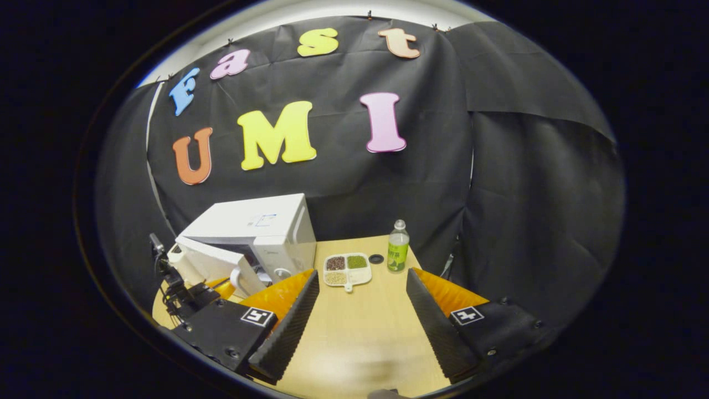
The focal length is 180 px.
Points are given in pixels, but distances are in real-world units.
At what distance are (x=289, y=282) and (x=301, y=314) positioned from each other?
1.37 inches

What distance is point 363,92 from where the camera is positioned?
0.633 meters

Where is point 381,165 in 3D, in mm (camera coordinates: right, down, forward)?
(111, -190, 766)

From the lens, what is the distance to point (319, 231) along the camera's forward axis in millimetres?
881

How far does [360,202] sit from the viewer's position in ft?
2.736

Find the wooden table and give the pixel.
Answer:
(360,349)

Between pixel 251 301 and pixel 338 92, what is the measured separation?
0.829 meters

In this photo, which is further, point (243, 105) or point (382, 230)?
point (382, 230)

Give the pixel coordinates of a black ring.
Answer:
[376,258]

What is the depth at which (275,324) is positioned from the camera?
0.205ft

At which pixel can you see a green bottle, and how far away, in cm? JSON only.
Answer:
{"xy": [397, 246], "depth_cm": 48.6}

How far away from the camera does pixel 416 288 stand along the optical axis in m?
0.113

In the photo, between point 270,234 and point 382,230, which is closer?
point 270,234

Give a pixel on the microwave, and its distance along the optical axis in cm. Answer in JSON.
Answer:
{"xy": [260, 224], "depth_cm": 43.2}

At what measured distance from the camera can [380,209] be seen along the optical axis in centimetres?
85.7

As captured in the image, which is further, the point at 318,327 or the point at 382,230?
the point at 382,230

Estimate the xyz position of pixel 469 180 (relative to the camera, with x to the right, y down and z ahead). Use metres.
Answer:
(0.611, -0.140, 0.812)

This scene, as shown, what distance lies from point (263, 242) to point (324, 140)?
545 mm

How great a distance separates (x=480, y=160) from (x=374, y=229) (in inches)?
26.65

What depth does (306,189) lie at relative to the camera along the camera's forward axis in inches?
30.99

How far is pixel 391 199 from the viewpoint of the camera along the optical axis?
2.749 ft
